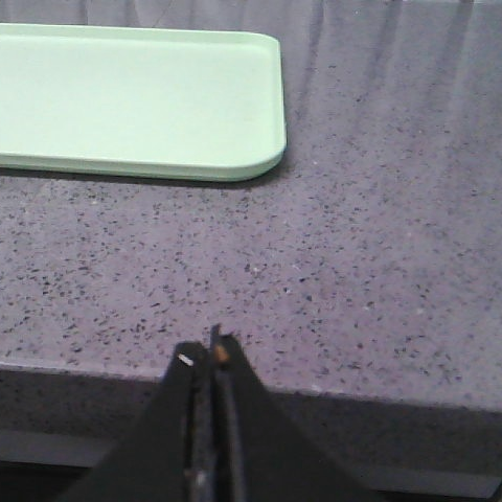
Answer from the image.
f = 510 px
my fingertips and the flat light-green tray seen at (x=77, y=99): how far apart? -> about 292mm
